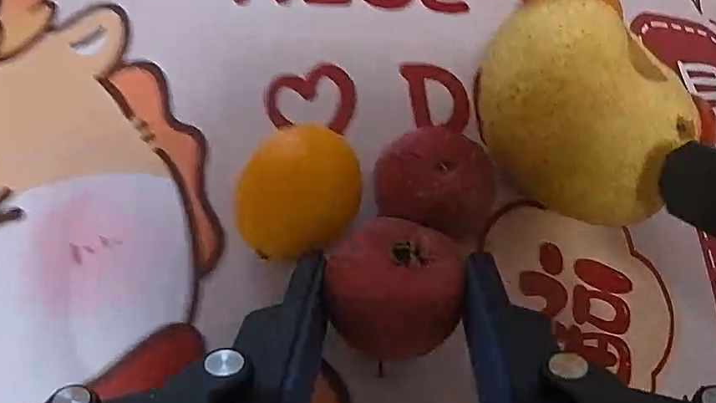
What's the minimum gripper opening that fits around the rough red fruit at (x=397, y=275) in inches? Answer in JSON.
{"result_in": 1.2}
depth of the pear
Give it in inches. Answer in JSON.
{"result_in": 4.9}
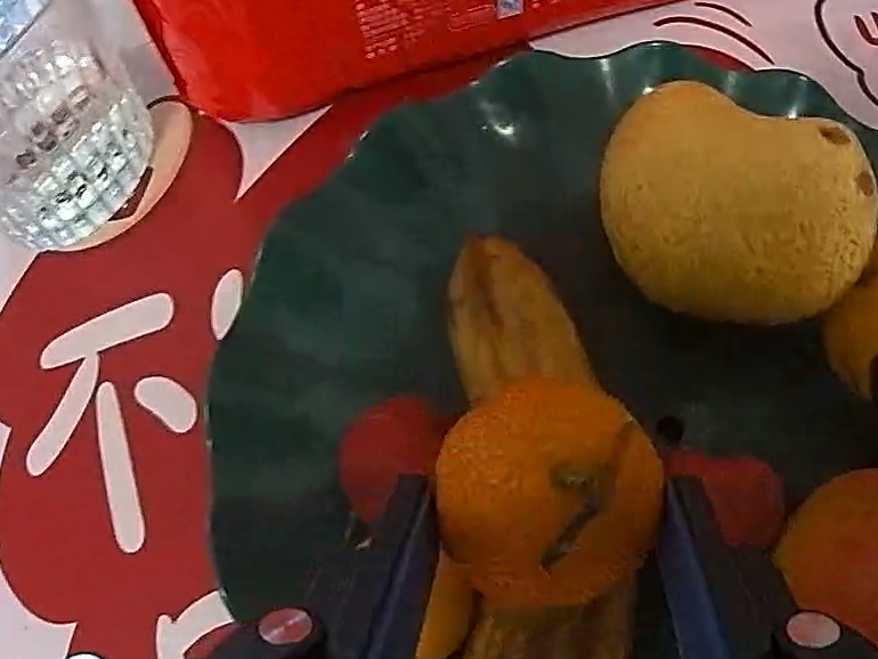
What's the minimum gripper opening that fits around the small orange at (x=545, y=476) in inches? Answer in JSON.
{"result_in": 1.4}
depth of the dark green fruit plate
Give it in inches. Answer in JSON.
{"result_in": 7.2}
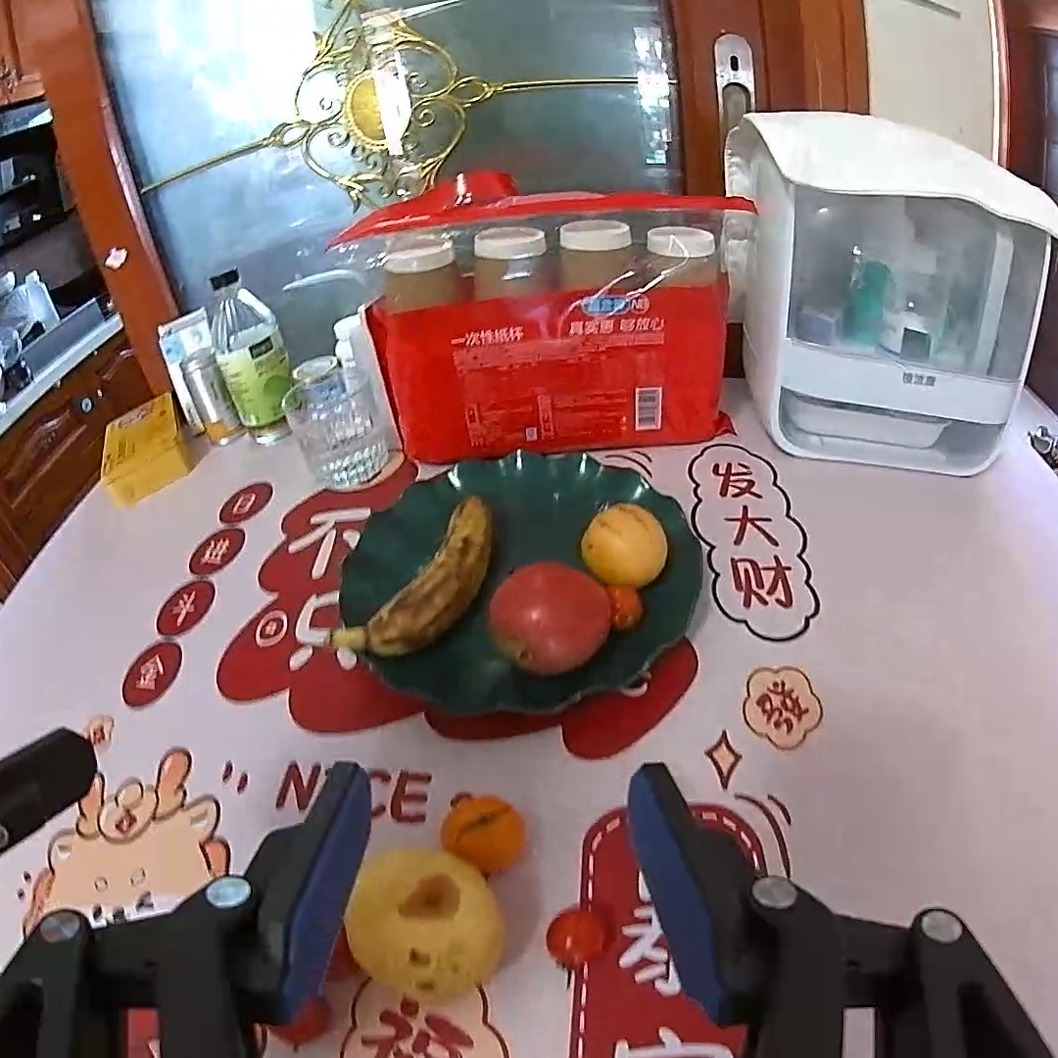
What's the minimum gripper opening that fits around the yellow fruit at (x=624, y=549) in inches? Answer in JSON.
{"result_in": 2.1}
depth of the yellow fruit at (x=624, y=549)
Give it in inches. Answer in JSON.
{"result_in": 13.8}
